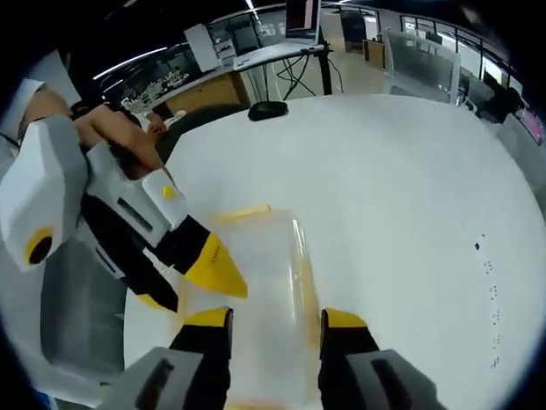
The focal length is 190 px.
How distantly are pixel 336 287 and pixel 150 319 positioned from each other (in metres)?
0.265

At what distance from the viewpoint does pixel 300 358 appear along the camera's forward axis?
5.47 inches

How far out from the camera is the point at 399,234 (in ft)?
0.628

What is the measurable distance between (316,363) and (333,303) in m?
0.070

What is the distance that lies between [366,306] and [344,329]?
116 millimetres

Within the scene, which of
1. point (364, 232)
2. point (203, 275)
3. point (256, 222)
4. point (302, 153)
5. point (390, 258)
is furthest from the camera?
point (302, 153)

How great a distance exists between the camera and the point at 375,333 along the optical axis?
0.442 ft

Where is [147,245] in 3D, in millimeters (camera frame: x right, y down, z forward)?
(-70, 21, 84)

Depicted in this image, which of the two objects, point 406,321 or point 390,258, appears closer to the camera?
point 406,321

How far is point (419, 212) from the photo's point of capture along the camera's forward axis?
7.85 inches

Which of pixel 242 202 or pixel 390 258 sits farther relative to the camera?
pixel 242 202

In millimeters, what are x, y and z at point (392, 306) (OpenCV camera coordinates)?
(130, 106, 146)

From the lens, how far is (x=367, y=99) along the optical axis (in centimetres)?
41.1

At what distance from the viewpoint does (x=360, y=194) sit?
24.0cm

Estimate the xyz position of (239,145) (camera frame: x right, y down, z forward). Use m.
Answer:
(-0.071, -0.128, 0.378)

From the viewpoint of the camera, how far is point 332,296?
0.567 ft

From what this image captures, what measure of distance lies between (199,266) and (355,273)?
0.165 metres

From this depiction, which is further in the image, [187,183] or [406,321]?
[187,183]

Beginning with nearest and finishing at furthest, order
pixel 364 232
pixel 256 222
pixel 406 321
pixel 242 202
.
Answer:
pixel 406 321 → pixel 364 232 → pixel 256 222 → pixel 242 202

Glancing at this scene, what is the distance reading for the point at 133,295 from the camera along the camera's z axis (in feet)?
0.725

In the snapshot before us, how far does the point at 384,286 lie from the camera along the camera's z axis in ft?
0.533

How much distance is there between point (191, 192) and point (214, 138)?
178mm
